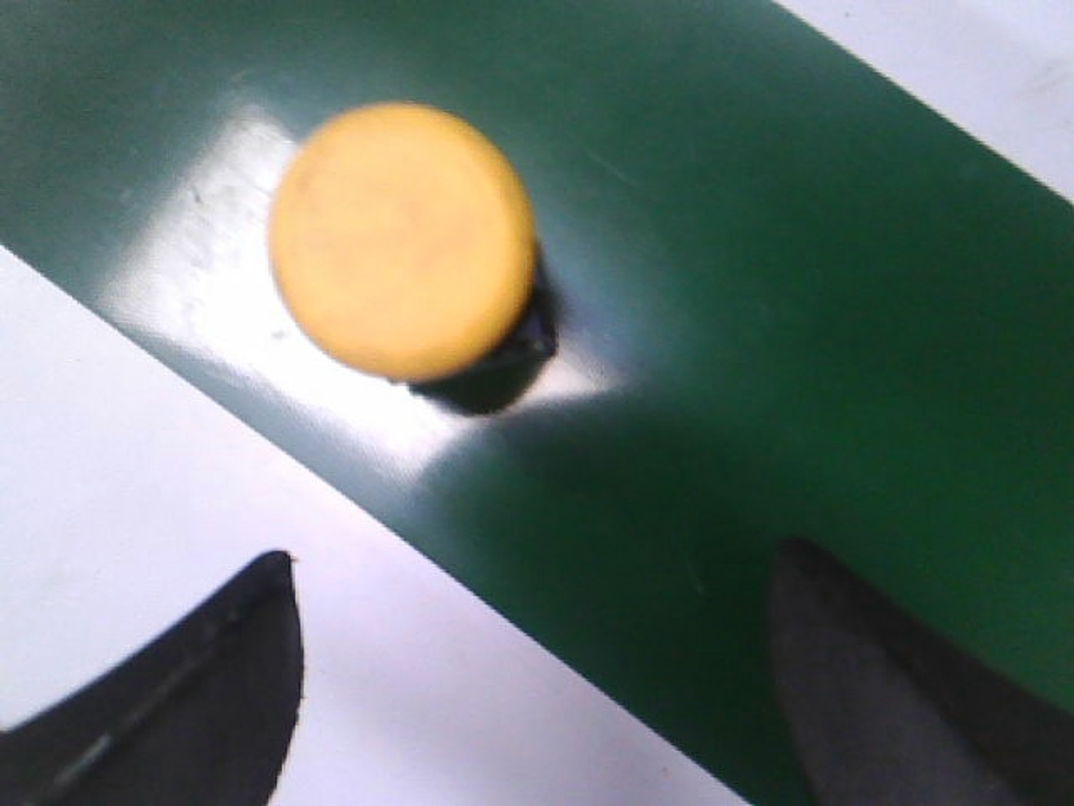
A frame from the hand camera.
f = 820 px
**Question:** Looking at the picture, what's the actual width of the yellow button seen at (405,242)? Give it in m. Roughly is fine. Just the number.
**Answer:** 0.03

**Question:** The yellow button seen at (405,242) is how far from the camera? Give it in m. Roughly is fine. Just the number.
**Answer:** 0.10

